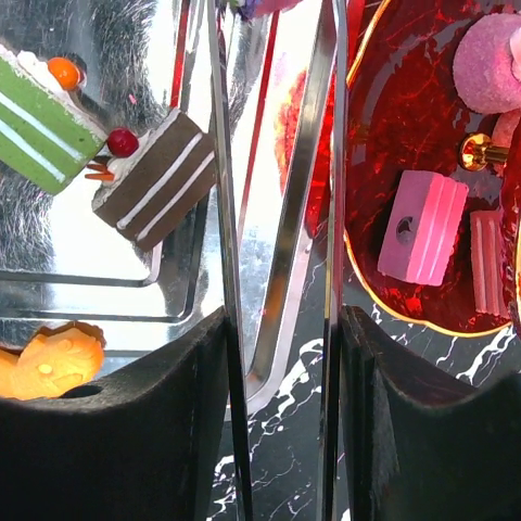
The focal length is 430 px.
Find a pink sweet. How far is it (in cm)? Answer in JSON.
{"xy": [430, 200], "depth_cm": 24.4}
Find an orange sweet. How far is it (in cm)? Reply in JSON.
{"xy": [67, 75], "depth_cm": 18.1}
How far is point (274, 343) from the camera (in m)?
0.275
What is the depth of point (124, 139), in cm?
19.3
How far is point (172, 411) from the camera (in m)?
0.075
